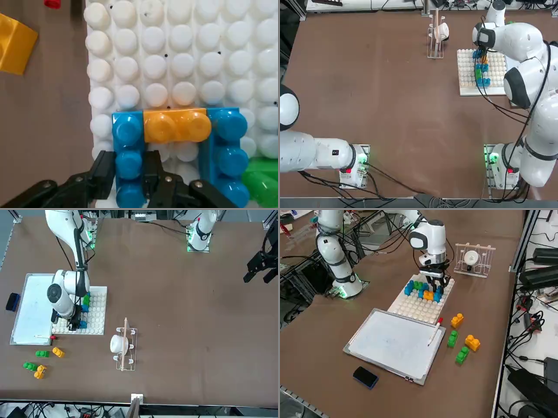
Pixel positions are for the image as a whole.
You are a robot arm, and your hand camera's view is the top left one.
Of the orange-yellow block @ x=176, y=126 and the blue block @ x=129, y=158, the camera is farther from the orange-yellow block.
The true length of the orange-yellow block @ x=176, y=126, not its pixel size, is 60 mm.
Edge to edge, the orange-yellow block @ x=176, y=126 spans 30 mm.
